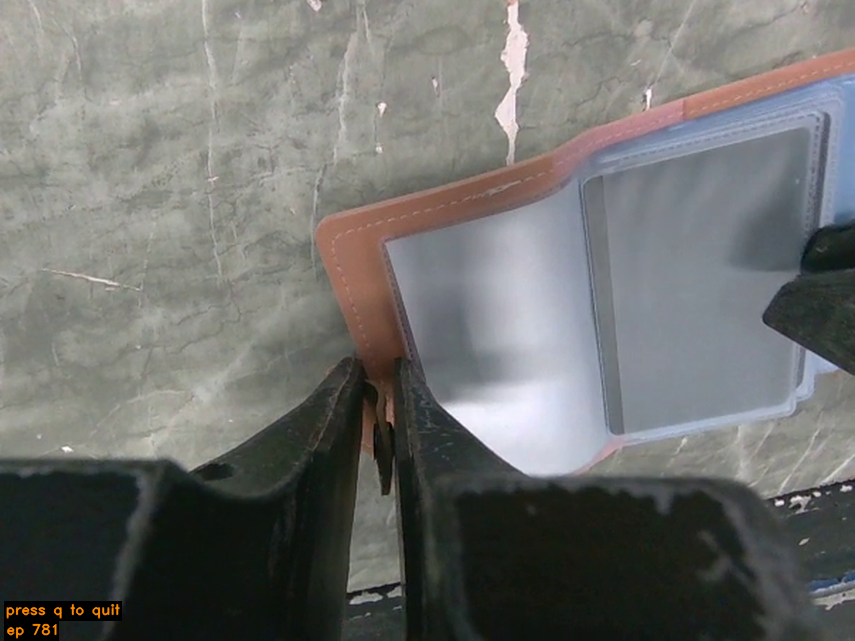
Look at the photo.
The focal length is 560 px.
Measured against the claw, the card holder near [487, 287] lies right.
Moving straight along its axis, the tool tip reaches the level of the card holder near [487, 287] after 1.4 cm.
